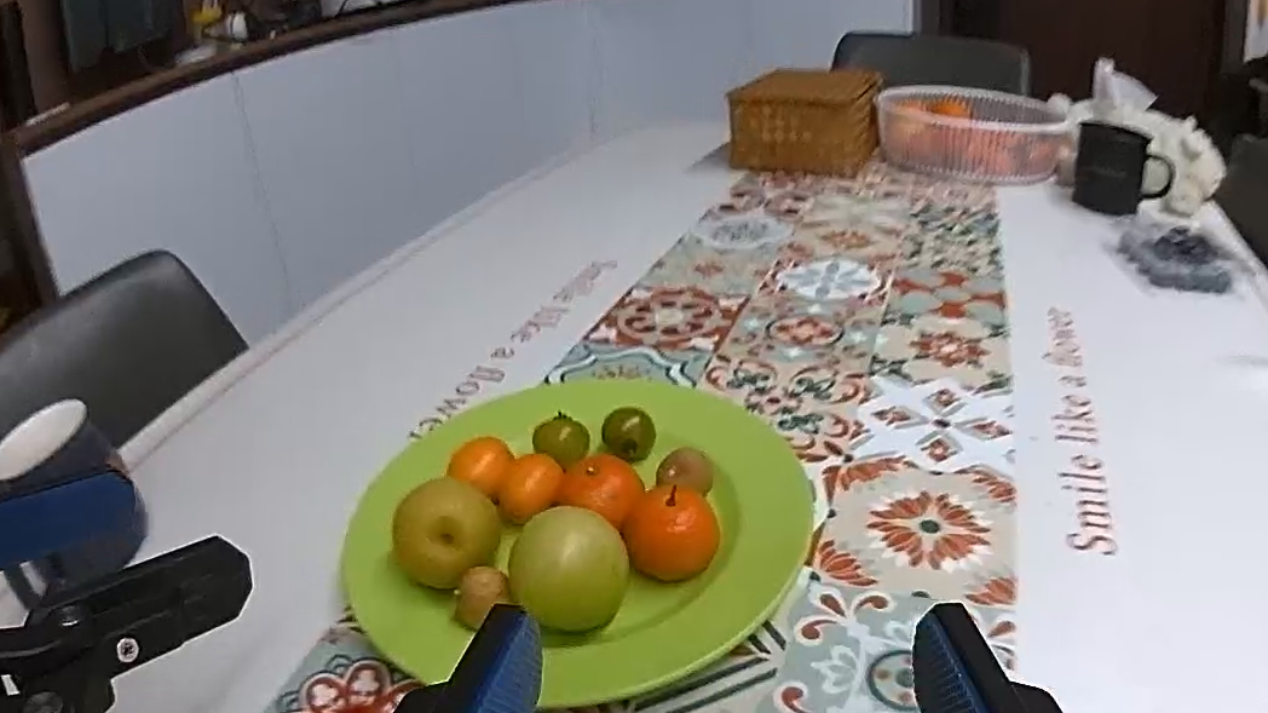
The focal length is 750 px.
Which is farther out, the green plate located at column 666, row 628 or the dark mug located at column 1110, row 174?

the dark mug

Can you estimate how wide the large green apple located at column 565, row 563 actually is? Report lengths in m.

0.048 metres

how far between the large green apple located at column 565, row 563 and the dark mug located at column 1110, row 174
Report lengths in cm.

72.0 centimetres

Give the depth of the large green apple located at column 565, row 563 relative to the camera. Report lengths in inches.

10.8 inches

